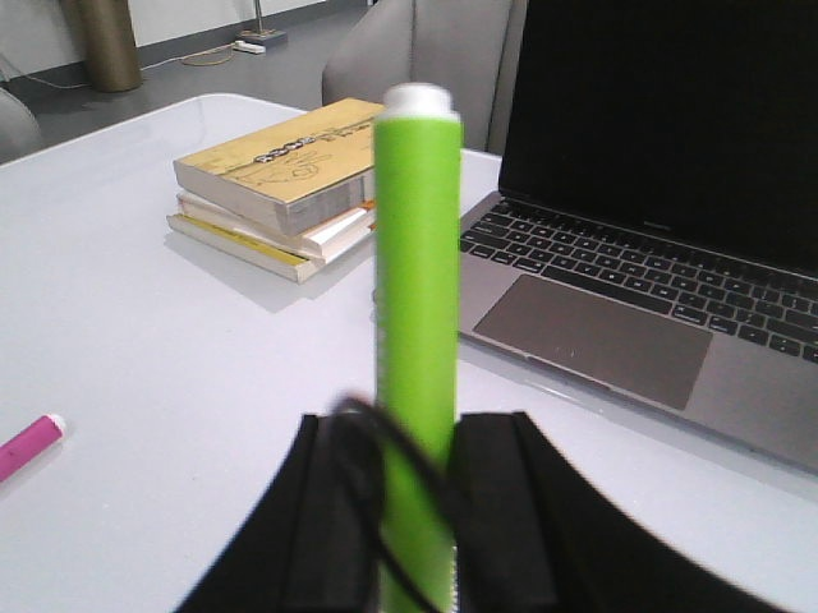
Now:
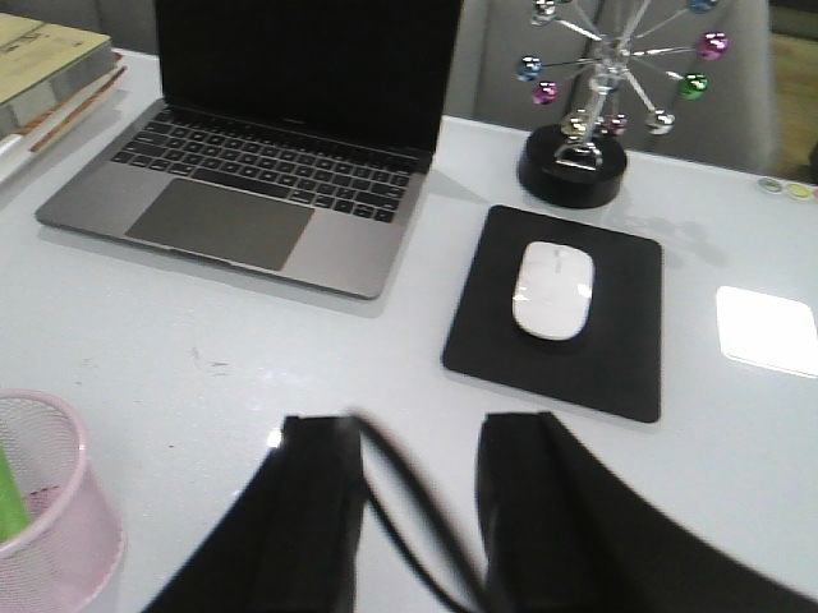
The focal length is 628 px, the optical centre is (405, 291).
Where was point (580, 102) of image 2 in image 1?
out of view
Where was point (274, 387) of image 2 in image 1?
hidden
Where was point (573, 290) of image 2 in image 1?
out of view
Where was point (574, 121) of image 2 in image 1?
out of view
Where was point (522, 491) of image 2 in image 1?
on the gripper
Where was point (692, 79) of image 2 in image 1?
out of view
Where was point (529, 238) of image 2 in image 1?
out of view
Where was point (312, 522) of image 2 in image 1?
on the gripper
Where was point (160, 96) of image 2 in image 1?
[495, 189]
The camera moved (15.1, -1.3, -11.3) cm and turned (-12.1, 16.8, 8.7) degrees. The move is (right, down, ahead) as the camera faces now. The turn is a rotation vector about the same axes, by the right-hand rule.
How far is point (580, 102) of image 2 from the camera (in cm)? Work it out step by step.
Match in image 1: out of view, so can't triangulate
Depth by eye ≈ 85.7 cm
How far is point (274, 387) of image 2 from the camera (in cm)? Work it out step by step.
Match in image 1: hidden, so can't triangulate
Depth by eye ≈ 44.8 cm
